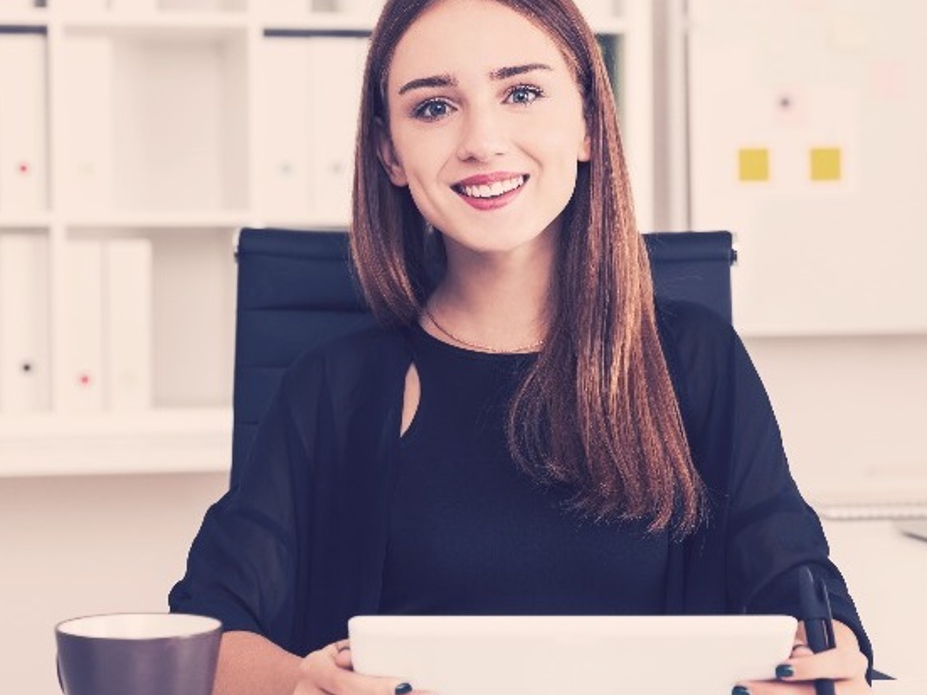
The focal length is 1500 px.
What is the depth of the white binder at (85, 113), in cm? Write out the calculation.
Endpoints: (81, 36), (81, 212)
True size ≈ 31.5 cm
Size in the image = 212 - 36 = 176 px
Distance = focal length · true size / size in the image = 1500 · 31.5 / 176 = 268.5 cm
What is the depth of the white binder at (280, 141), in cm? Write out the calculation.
Endpoints: (280, 39), (282, 221)
True size ≈ 33.2 cm
Size in the image = √((282 - 280)² + (221 - 39)²) = 182 px
Distance = focal length · true size / size in the image = 1500 · 33.2 / 182 = 273.6 cm
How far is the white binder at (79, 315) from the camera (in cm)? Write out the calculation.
Endpoints: (79, 240), (79, 411)
True size ≈ 30.6 cm
Size in the image = 411 - 240 = 171 px
Distance = focal length · true size / size in the image = 1500 · 30.6 / 171 = 268.4 cm
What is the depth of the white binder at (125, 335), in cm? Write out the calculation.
Endpoints: (128, 239), (128, 411)
True size ≈ 31.0 cm
Size in the image = 411 - 239 = 172 px
Distance = focal length · true size / size in the image = 1500 · 31.0 / 172 = 270.3 cm
